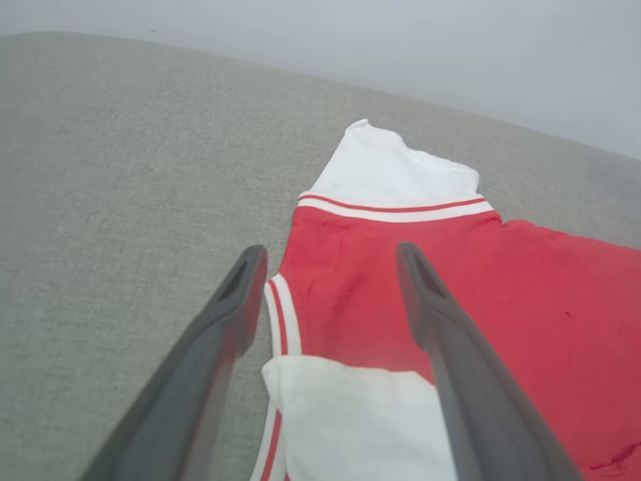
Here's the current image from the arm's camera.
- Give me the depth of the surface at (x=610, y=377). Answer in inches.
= 8.8
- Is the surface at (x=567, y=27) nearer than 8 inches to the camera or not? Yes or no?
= No.
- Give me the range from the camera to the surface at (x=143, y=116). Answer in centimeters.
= 28.8
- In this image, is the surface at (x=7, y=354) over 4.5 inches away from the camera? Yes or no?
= Yes.
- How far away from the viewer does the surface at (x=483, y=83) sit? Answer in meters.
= 0.534
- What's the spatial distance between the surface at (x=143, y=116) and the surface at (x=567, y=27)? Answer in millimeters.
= 600
